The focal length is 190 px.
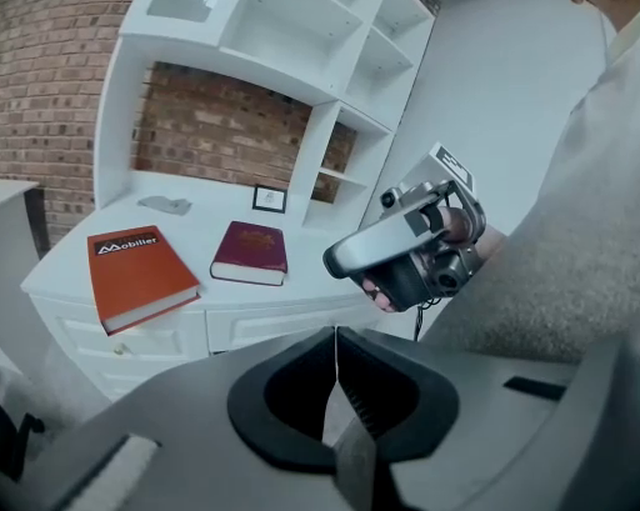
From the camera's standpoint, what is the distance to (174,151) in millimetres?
618

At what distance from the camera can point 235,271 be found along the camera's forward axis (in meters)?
0.382

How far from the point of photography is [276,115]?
0.708m

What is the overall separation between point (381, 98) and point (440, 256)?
35.38 inches

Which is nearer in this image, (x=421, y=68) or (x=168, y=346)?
(x=168, y=346)

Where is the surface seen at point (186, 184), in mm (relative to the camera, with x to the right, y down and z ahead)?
(-546, -275, 650)

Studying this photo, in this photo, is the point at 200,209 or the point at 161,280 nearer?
the point at 161,280

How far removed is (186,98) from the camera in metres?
0.518

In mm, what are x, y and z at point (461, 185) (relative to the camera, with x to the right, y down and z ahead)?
(129, -61, 138)

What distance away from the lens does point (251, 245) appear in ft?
1.496

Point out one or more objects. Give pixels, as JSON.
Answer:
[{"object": "orange book", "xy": [139, 276]}]

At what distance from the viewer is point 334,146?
88.9cm

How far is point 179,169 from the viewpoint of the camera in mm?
667

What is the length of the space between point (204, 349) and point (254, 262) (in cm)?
23.5

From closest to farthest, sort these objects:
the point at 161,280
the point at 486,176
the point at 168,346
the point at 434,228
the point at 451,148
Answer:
the point at 434,228
the point at 161,280
the point at 168,346
the point at 486,176
the point at 451,148

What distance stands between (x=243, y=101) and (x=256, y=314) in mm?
825

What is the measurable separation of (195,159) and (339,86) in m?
0.656

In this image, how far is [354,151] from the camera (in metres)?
0.860
